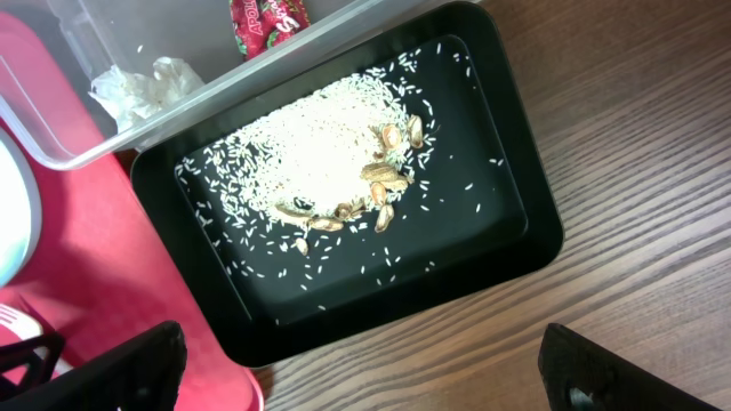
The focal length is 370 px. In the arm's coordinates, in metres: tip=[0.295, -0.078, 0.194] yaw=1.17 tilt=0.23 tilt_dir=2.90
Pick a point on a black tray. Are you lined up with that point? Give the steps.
Black tray: pixel (493, 244)
Going straight down, the gripper lands at: (372, 198)
Offset right in the picture ≈ 0.097 m
Offset up in the picture ≈ -0.037 m
Picture right, in the arm's axes = (cos(yaw), sin(yaw)) = (cos(1.17), sin(1.17)) = (0.390, 0.921)
Picture up, in the arm's axes = (-sin(yaw), cos(yaw)) = (-0.921, 0.390)
Move = offset right · picture right + offset up · picture up = 0.097 · (0.390, 0.921) + (-0.037) · (-0.921, 0.390) = (0.072, 0.075) m
New position = tip + move = (0.295, -0.078) + (0.072, 0.075) = (0.367, -0.003) m
Length of the move = √(0.072² + 0.075²) = 0.104 m
Lined up (within 0.02 m)? 0.104 ≥ 0.02, so no
